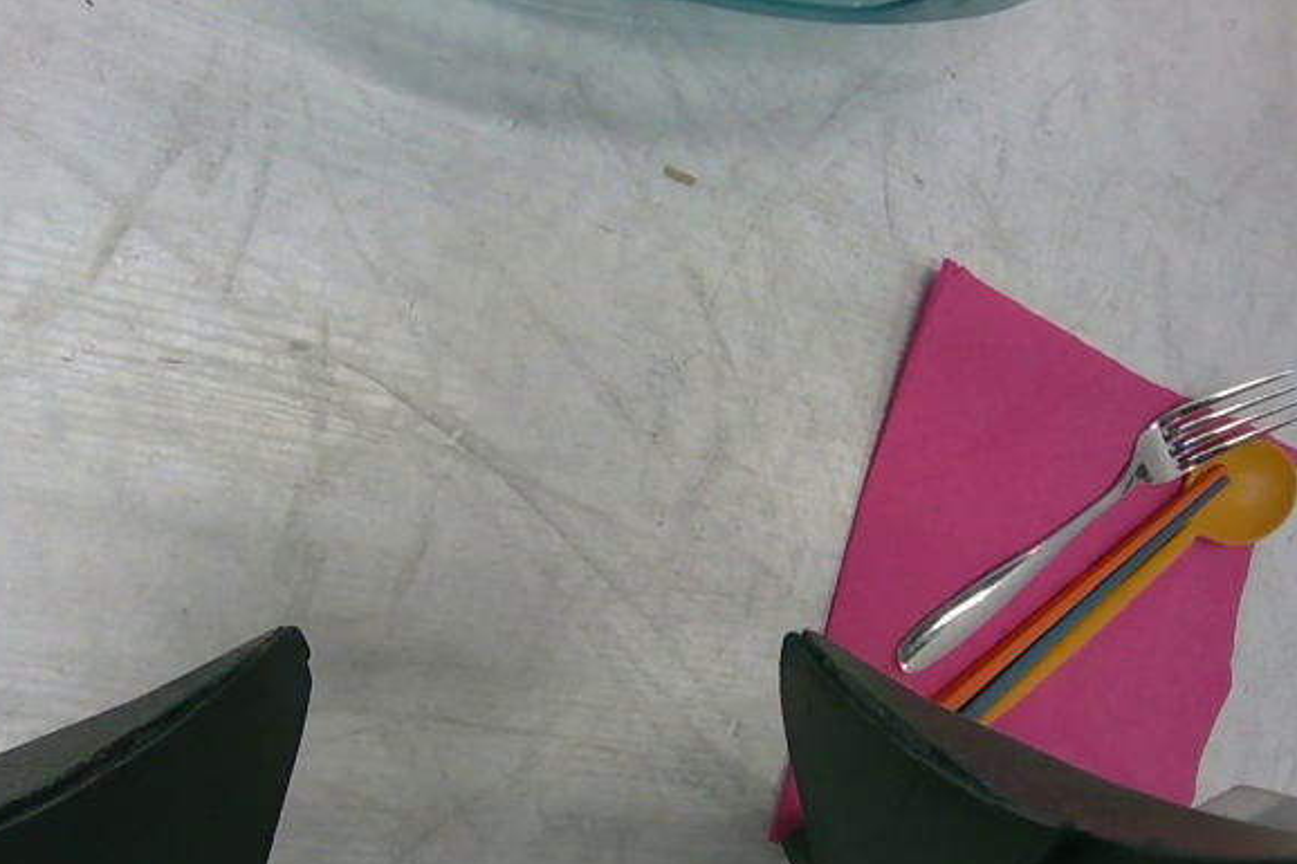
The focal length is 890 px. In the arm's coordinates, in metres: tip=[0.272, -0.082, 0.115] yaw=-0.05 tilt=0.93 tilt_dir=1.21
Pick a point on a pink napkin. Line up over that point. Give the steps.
Pink napkin: at (1013, 423)
Going straight down, the gripper lands at: (420, 601)
Offset right in the image ≈ 0.212 m
Offset up in the image ≈ 0.061 m
Image right, in the arm's axes = (cos(yaw), sin(yaw)) = (cos(-0.05), sin(-0.05)) = (0.999, -0.050)
Image up, in the arm's axes = (-sin(yaw), cos(yaw)) = (0.050, 0.999)
Move = offset right × image right + offset up × image up = 0.212 × (0.999, -0.050) + 0.061 × (0.050, 0.999) = (0.215, 0.050) m
New position = tip + move = (0.272, -0.082) + (0.215, 0.050) = (0.487, -0.032) m
Length of the move = √(0.215² + 0.050²) = 0.221 m
Lined up before the move (within 0.02 m)? 0.221 ≥ 0.02, so no
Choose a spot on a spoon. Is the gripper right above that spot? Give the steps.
Spoon: at (1250, 503)
Going straight down, the gripper lands at: (420, 601)
Offset right in the image ≈ 0.330 m
Offset up in the image ≈ 0.034 m
Image right, in the arm's axes = (cos(yaw), sin(yaw)) = (cos(-0.05), sin(-0.05)) = (0.999, -0.050)
Image up, in the arm's axes = (-sin(yaw), cos(yaw)) = (0.050, 0.999)
Move = offset right × image right + offset up × image up = 0.330 × (0.999, -0.050) + 0.034 × (0.050, 0.999) = (0.331, 0.017) m
New position = tip + move = (0.272, -0.082) + (0.331, 0.017) = (0.603, -0.065) m
Length of the move = √(0.331² + 0.017²) = 0.331 m
Lined up (within 0.02 m)? 0.331 ≥ 0.02, so no
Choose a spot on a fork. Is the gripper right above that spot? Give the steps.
Fork: at (1188, 436)
Going straight down, the gripper lands at: (420, 601)
Offset right in the image ≈ 0.295 m
Offset up in the image ≈ 0.059 m
Image right, in the arm's axes = (cos(yaw), sin(yaw)) = (cos(-0.05), sin(-0.05)) = (0.999, -0.050)
Image up, in the arm's axes = (-sin(yaw), cos(yaw)) = (0.050, 0.999)
Move = offset right × image right + offset up × image up = 0.295 × (0.999, -0.050) + 0.059 × (0.050, 0.999) = (0.298, 0.044) m
New position = tip + move = (0.272, -0.082) + (0.298, 0.044) = (0.570, -0.038) m
Length of the move = √(0.298² + 0.044²) = 0.301 m
Lined up (within 0.02 m)? 0.301 ≥ 0.02, so no
